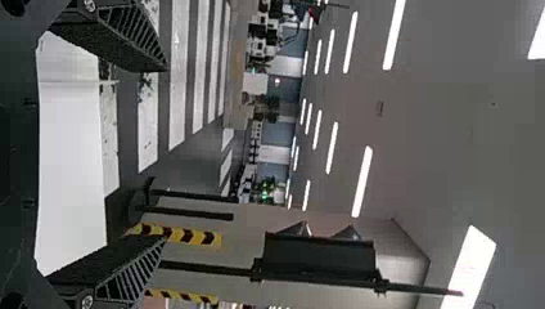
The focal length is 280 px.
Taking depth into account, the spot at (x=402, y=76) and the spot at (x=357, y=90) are 1.75 metres apart.
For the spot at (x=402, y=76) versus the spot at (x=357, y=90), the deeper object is the spot at (x=357, y=90).
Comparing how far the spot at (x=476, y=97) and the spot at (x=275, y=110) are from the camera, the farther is the spot at (x=275, y=110).
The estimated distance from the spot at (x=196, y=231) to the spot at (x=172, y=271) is 0.46 metres.
